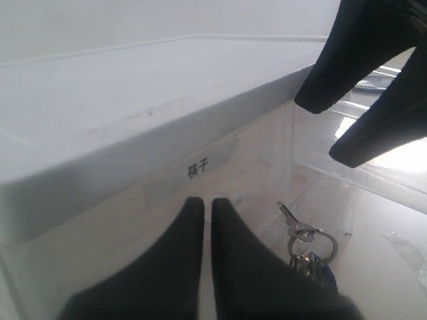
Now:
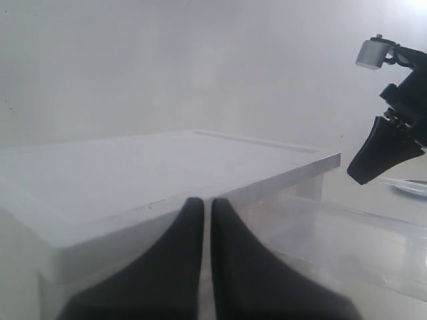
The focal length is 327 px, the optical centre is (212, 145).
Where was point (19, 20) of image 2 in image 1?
out of view
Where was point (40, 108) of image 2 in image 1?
out of view
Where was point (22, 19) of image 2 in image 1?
out of view
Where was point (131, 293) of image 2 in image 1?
on the gripper
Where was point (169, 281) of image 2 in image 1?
on the gripper
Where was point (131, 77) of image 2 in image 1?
out of view
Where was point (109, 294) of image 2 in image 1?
on the gripper
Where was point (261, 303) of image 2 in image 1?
on the gripper
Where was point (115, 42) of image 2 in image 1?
out of view
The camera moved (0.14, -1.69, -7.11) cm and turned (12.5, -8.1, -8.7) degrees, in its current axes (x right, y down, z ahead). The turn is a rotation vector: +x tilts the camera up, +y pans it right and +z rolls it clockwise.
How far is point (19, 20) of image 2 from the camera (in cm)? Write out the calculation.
Match in image 1: out of view, so can't triangulate
Depth: about 34.4 cm
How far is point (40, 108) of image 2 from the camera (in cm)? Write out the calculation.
Match in image 1: out of view, so can't triangulate
Depth: about 37.3 cm
